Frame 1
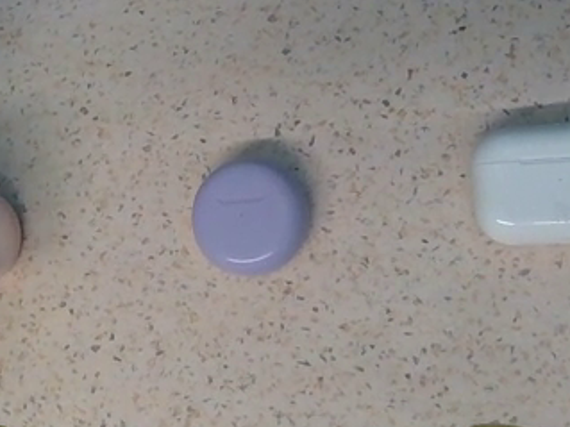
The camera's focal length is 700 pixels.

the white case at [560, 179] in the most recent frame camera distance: 25.9 centimeters
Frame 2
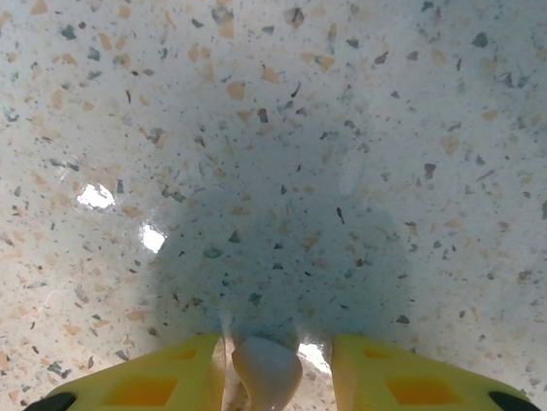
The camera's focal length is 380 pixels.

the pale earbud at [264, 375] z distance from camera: 8.4 centimeters
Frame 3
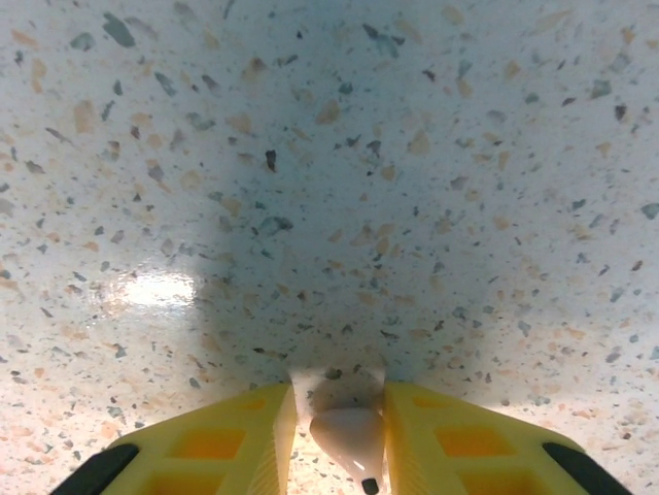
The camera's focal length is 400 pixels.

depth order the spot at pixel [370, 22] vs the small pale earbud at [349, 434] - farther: The small pale earbud at [349, 434]
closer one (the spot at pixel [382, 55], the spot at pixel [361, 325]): The spot at pixel [382, 55]
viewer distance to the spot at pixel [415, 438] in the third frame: 6.6 centimeters
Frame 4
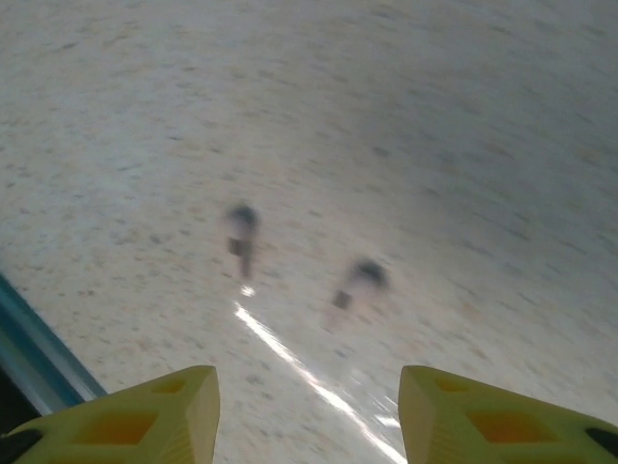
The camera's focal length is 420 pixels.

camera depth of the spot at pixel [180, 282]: 21.4 centimeters
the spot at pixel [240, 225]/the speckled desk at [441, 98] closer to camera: The speckled desk at [441, 98]
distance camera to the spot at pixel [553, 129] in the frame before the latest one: 6.8 centimeters
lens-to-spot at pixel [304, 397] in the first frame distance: 29.0 centimeters
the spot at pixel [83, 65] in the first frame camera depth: 33.7 centimeters
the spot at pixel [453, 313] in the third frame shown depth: 8.3 centimeters
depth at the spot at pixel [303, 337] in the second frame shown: 9.1 centimeters
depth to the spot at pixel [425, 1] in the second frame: 7.2 centimeters
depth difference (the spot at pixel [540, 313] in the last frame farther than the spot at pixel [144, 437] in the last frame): 10.8 centimeters
